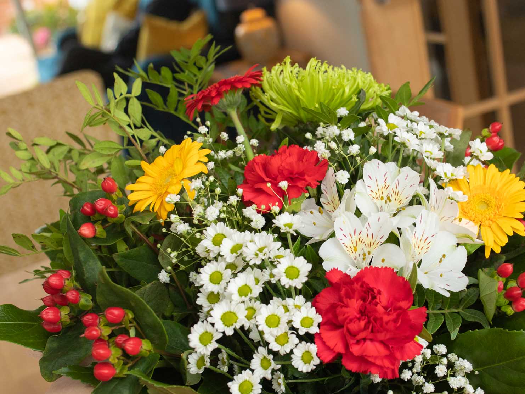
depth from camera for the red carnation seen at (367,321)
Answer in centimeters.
62.2
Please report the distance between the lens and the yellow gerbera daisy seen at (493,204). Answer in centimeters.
68.7
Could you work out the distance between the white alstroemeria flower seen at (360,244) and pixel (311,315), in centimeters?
6.7
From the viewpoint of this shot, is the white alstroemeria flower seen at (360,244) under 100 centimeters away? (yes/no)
yes
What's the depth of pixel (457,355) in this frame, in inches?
27.1
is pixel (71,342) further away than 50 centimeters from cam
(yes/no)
yes
